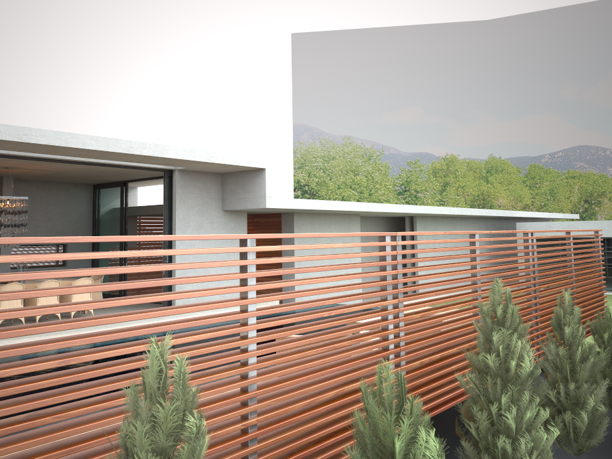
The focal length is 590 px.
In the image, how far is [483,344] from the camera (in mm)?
5245

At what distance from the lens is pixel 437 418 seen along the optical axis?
966 centimetres

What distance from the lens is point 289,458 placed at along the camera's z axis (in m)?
4.24

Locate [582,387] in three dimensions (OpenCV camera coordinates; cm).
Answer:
(288, 164, 642)

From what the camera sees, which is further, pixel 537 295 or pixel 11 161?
pixel 11 161

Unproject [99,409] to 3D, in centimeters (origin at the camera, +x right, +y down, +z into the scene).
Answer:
(-106, 92, 310)

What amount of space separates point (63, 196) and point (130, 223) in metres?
2.32

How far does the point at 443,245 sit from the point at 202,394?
831 inches

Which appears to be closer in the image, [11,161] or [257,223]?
[11,161]

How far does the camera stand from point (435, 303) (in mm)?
5951

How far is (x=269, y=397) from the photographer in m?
4.16

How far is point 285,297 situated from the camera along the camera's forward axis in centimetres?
423

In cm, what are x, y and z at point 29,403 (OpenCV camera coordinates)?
(-129, 81, 282)

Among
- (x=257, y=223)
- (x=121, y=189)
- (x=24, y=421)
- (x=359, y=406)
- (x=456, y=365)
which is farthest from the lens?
(x=257, y=223)

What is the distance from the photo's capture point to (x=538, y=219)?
1285 inches

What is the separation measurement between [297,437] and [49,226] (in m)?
13.8

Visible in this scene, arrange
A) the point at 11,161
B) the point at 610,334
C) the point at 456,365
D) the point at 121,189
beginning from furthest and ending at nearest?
the point at 121,189, the point at 11,161, the point at 610,334, the point at 456,365

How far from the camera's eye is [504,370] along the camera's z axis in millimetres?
5026

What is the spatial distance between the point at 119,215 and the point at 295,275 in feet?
17.0

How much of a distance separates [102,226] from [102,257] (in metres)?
14.6

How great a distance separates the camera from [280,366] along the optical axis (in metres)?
4.33

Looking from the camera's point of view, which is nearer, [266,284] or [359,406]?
[266,284]

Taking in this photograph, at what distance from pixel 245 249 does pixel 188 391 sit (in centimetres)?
150
